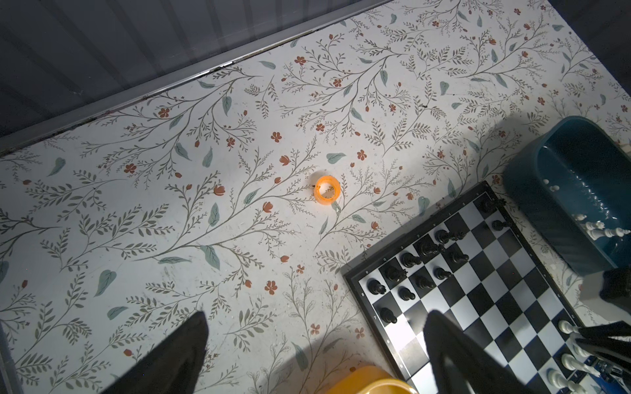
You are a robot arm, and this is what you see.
Along the approach direction, how far is the white pawn located at [557, 379] past the fingertips? No need to be exact. Answer: 0.10 meters
What's the left-right and up-down distance between where the gripper is pointing and the white pawn located at [557, 379]? No need to be exact. Answer: 0.33 meters to the right; 0.25 meters down
Would you say the black-and-silver checked chessboard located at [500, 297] is left or right of the gripper? Answer: right
Would a 0.2 meters advance of the TCP along its approach vector fall short of the black-and-silver checked chessboard? Answer: nope
